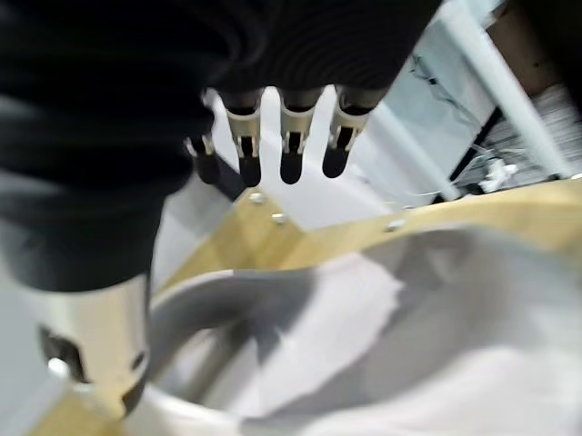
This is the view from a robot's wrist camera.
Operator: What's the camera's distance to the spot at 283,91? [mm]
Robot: 114 mm
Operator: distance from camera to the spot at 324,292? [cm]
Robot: 18.1 cm
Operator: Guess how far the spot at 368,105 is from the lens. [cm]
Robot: 11.1 cm
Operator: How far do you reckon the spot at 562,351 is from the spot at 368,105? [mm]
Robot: 112 mm
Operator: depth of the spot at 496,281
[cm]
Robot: 12.2 cm
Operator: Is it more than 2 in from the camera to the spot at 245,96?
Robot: yes
